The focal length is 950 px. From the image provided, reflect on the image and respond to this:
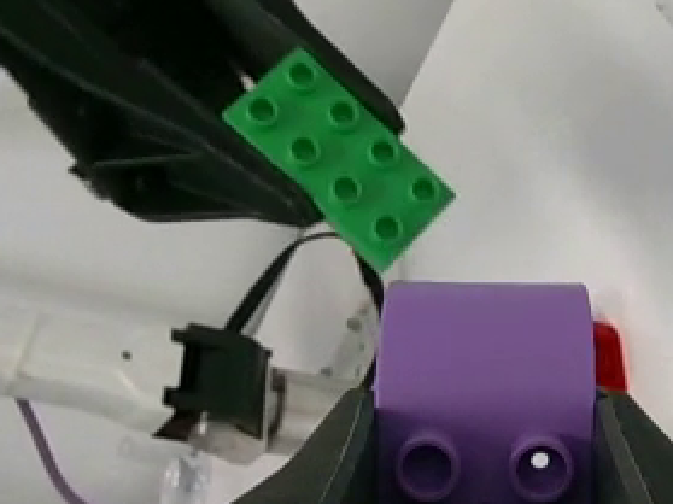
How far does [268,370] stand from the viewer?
72.4 cm

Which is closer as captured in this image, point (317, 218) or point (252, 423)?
point (317, 218)

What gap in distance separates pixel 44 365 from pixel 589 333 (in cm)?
56.3

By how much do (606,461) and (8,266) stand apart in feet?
3.266

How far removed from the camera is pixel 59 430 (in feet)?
3.981

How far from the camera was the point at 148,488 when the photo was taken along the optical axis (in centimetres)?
129.1

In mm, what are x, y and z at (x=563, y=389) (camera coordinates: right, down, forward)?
(32, 19, 131)

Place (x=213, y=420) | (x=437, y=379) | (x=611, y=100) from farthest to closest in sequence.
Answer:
(x=213, y=420) → (x=611, y=100) → (x=437, y=379)

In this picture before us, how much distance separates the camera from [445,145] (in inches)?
30.05

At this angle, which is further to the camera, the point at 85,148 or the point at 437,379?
the point at 85,148

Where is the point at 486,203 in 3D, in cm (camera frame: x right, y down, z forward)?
(10.7, -3.5, 67.3)

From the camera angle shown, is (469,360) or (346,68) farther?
(346,68)

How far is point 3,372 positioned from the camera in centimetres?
64.3

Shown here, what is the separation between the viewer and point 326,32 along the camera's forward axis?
930mm

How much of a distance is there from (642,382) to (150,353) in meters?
0.350

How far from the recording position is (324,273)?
3.077 feet

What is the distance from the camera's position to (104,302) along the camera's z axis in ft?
3.594

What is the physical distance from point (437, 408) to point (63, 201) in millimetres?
922

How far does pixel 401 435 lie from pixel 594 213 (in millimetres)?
436

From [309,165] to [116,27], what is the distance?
85mm

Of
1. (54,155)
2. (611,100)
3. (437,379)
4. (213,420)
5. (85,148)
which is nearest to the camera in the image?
(437,379)

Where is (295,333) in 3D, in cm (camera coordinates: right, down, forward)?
(-3.8, 8.2, 97.3)

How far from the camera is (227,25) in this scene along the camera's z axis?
313 mm
